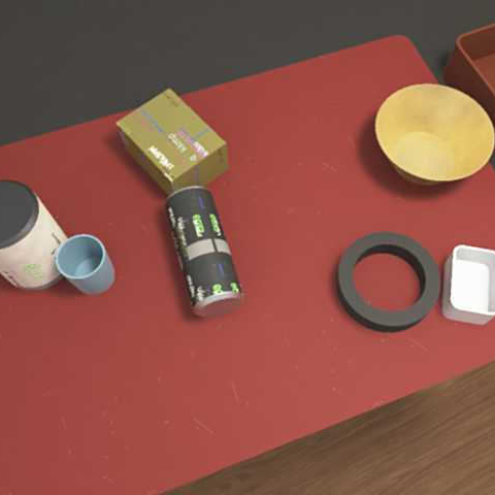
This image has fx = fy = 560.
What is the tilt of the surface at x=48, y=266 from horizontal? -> 90°
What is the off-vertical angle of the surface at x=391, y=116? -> 28°
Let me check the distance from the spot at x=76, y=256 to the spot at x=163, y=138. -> 6.2 in
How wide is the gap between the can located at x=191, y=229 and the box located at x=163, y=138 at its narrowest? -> 0.4 in
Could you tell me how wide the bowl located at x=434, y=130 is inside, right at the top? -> 5.1 in
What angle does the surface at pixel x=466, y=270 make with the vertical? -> 90°
